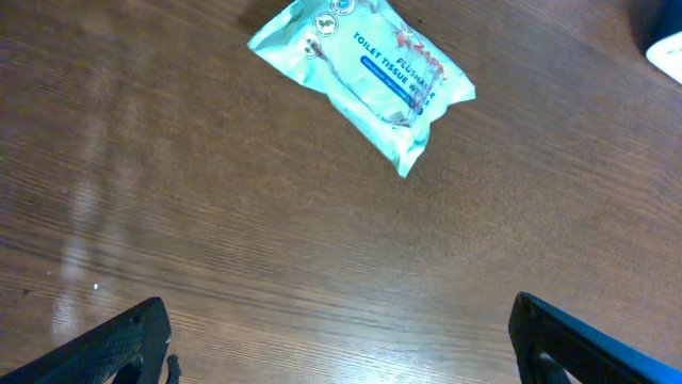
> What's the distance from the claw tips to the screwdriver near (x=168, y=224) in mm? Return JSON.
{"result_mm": null}
